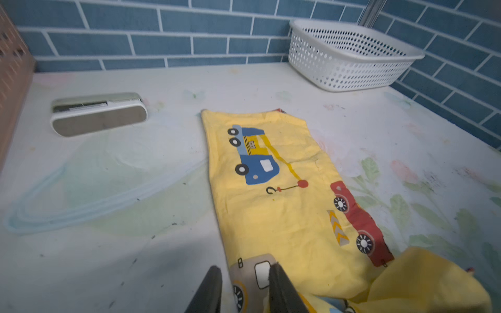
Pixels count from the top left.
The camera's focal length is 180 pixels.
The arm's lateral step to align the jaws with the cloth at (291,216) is 51 mm to the right.
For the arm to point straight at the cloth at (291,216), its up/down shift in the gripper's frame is 45 mm down.
